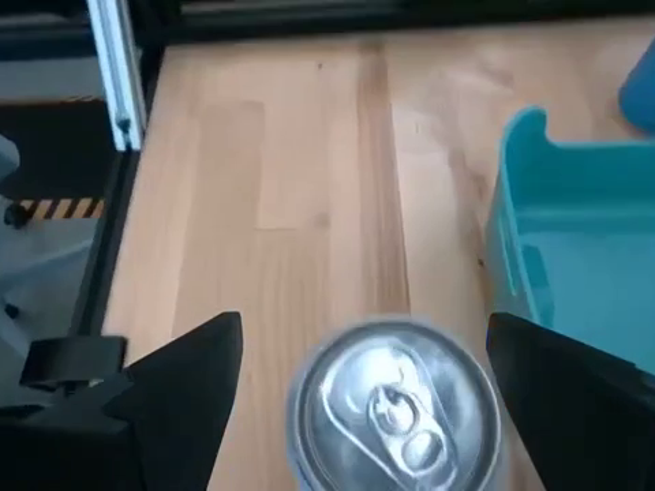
Question: Along the viewing direction, how far away is pixel 74,22 (centimeters)? Number only.
Answer: 37.4

Question: State how much farther from the camera pixel 88,38 is than pixel 225,199. In centimeters, please. Number only.
Answer: 6.4

Question: Quick one: depth of pixel 96,172 (centimeters)? Number only.
Answer: 142.7

Question: Please tell me whether pixel 516,64 or pixel 25,456 is farther from the camera.
Answer: pixel 516,64

Question: Checking: how far is pixel 176,157 from my camera right now (centimeters)? Number only.
Answer: 32.0

Question: How far does pixel 96,172 sit from pixel 74,22 (centimeters)? Number only.
Answer: 118.3

